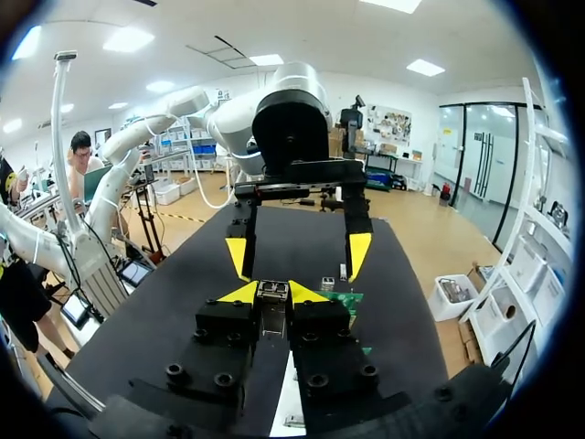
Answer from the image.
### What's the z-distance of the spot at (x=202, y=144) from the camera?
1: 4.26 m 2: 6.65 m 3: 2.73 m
1: 4.26 m

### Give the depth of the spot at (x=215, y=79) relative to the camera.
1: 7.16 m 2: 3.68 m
2: 3.68 m

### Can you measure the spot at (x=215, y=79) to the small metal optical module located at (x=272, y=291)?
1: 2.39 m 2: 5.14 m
2: 5.14 m

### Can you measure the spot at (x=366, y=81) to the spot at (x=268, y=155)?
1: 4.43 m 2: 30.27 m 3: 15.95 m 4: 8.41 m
1: 4.43 m

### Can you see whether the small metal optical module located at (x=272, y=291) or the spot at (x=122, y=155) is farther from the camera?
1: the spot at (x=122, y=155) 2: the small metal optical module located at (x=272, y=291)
1: the spot at (x=122, y=155)

